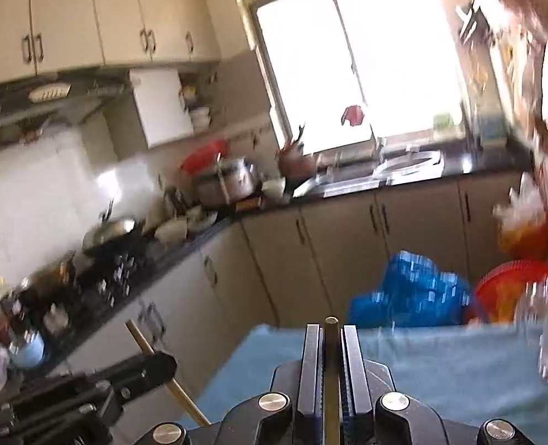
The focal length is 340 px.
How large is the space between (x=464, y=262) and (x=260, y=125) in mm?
1477

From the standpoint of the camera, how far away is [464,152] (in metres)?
1.493

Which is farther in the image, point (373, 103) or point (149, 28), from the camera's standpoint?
point (373, 103)

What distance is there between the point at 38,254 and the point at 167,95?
3.520 feet

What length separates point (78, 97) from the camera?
1.135 metres

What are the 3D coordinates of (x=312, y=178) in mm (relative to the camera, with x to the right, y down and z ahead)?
(219, -252, 1939)

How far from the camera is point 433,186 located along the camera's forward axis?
1.287 meters

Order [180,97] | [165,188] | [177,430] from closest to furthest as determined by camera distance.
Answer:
[177,430]
[180,97]
[165,188]

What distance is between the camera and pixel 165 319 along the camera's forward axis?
1270 mm

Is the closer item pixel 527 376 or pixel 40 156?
pixel 527 376

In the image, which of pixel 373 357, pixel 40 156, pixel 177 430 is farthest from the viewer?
pixel 40 156

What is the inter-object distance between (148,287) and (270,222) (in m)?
0.718

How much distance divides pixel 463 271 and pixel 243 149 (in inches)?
61.40

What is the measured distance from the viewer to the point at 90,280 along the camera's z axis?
140.9 cm

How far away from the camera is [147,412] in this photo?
107.8cm

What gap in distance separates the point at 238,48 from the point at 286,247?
4.380ft

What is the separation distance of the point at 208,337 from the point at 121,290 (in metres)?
0.471

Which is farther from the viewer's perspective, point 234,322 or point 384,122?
point 384,122

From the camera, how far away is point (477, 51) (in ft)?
4.354

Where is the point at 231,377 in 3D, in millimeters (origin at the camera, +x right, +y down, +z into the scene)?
(-92, 303, 619)

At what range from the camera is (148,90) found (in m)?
1.634

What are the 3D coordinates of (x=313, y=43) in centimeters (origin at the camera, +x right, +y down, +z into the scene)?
(20.9, -113.0, 190.9)

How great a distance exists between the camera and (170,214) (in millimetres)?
2004
